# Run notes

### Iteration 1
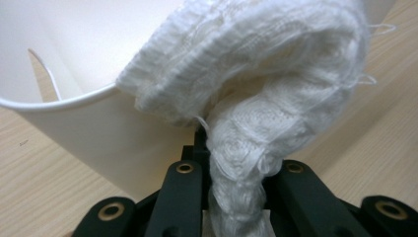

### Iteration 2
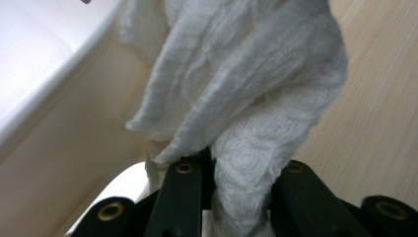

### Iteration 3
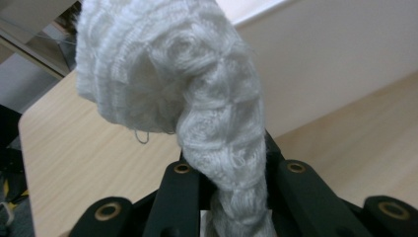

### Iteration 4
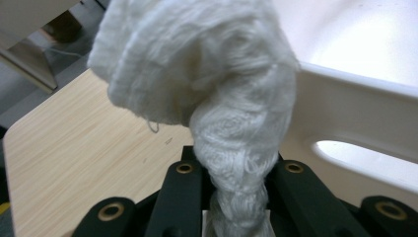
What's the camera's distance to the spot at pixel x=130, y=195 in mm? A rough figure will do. 215
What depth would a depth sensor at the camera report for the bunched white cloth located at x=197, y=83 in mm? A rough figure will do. 68
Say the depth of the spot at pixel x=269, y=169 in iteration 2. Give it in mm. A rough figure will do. 69
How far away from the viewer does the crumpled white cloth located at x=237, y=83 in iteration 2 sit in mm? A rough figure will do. 62
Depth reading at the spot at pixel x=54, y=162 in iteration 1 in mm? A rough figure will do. 223
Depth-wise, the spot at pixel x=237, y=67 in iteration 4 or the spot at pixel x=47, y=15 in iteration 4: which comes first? spot at pixel x=237, y=67 in iteration 4
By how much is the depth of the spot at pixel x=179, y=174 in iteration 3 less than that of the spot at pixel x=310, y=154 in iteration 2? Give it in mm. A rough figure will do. 94
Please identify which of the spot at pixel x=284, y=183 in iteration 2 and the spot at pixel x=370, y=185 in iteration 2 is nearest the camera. spot at pixel x=284, y=183 in iteration 2
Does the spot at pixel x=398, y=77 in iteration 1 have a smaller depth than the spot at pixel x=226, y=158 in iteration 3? no
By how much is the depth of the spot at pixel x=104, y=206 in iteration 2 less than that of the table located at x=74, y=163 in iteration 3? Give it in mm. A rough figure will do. 215
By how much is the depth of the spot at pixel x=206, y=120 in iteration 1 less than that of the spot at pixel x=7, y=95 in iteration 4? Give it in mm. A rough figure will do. 1413
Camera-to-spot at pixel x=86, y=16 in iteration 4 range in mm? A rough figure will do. 1781
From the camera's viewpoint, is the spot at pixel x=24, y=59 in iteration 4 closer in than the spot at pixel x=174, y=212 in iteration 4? no
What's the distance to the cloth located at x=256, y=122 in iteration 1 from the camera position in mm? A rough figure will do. 67
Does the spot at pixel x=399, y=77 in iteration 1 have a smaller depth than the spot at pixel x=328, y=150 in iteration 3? no
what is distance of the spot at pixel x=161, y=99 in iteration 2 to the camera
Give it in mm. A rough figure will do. 72
